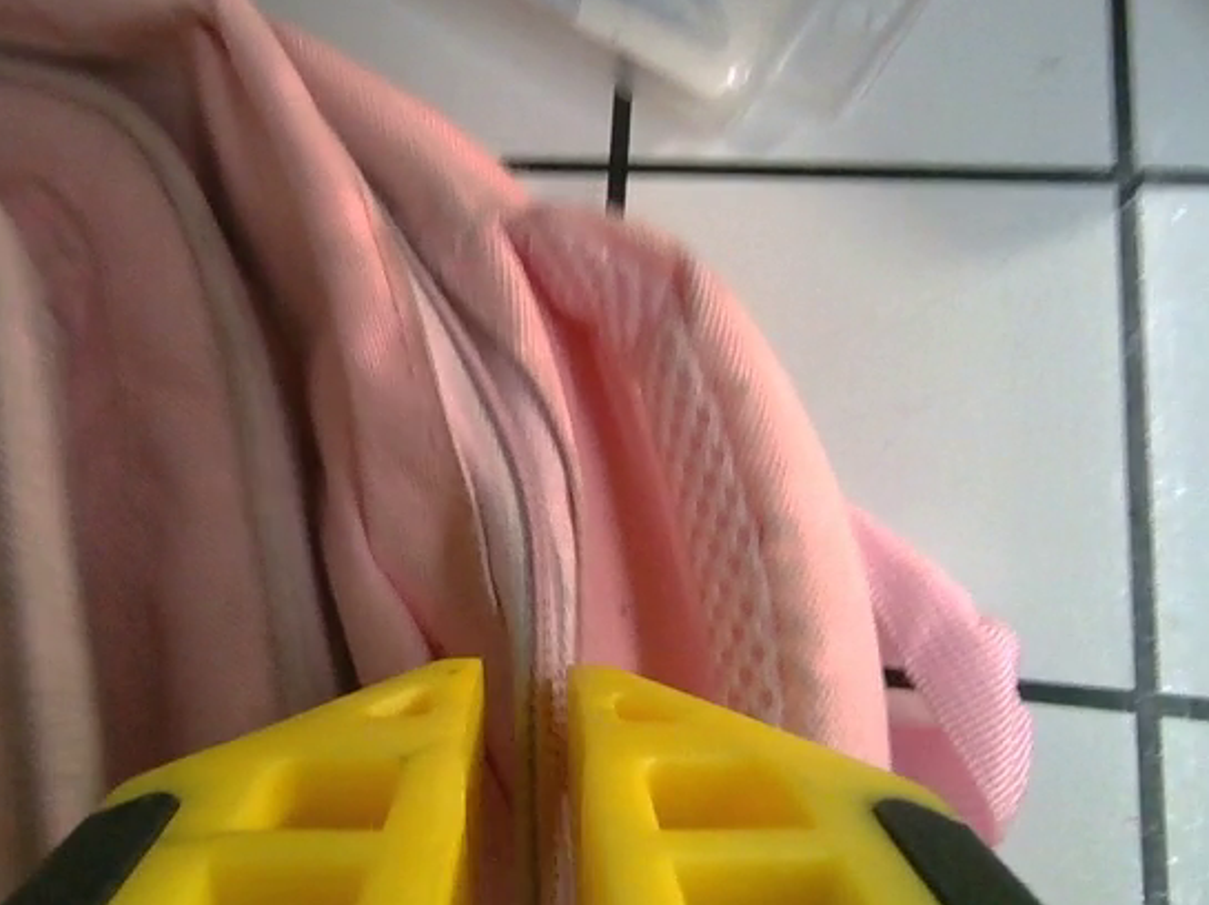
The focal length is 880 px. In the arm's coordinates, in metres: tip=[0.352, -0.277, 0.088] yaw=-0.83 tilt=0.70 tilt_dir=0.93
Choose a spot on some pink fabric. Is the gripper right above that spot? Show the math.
Pink fabric: pixel (271, 409)
Going straight down, the gripper lands at: (524, 709)
Error right in the picture: about -0.039 m
Error up in the picture: about 0.037 m
Picture right, in the arm's axes = (cos(yaw), sin(yaw)) = (cos(-0.83), sin(-0.83)) = (0.675, -0.738)
Picture up, in the arm's axes = (-sin(yaw), cos(yaw)) = (0.738, 0.675)
Move = error right * picture right + error up * picture up = -0.039 * (0.675, -0.738) + 0.037 * (0.738, 0.675) = (0.001, 0.054) m
Target = tip + move = (0.352, -0.277) + (0.001, 0.054) = (0.353, -0.223) m
Length of the move = sqrt(0.001^2 + 0.054^2) = 0.054 m
Lined up (within 0.02 m)? 0.054 >= 0.02, so no
